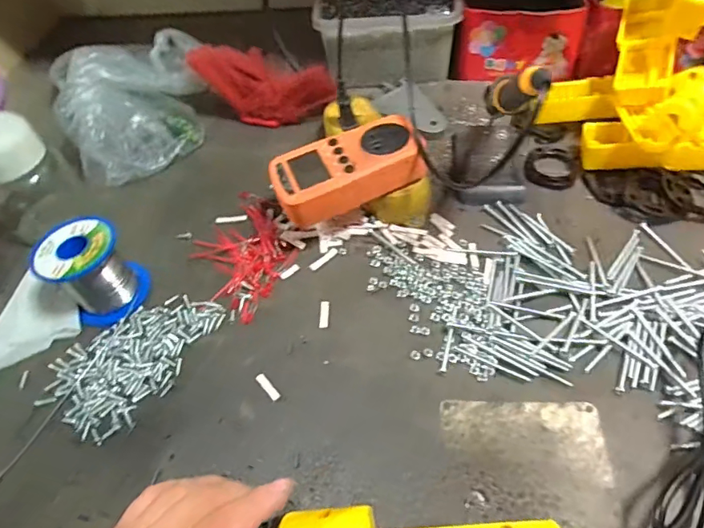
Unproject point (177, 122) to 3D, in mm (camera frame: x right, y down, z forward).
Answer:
(-185, -150, 513)

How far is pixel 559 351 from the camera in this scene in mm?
344

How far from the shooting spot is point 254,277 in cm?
41.1

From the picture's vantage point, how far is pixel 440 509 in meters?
0.289

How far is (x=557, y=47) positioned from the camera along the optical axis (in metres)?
0.526

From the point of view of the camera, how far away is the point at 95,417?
1.126 feet

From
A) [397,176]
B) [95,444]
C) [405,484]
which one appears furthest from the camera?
[397,176]

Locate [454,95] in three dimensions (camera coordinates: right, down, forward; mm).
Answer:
(119, -197, 564)

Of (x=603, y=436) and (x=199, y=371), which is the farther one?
(x=199, y=371)

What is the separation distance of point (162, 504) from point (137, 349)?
0.146 m

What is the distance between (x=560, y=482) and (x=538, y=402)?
0.051 metres

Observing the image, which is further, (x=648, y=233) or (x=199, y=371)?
(x=648, y=233)

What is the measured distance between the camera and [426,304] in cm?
38.1

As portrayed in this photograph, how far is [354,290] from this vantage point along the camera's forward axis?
1.299ft

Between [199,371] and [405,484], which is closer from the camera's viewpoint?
[405,484]

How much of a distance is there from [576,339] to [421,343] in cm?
11.1

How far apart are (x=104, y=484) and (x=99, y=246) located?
0.539ft

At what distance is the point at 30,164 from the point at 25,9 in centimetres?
61.4

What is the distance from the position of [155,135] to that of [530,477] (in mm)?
476

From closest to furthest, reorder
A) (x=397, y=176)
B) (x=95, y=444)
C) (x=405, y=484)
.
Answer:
1. (x=405, y=484)
2. (x=95, y=444)
3. (x=397, y=176)

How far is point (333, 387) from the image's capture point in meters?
0.348

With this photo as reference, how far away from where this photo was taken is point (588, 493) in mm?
289

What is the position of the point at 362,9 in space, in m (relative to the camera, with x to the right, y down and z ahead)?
(0.013, -0.316, 0.600)
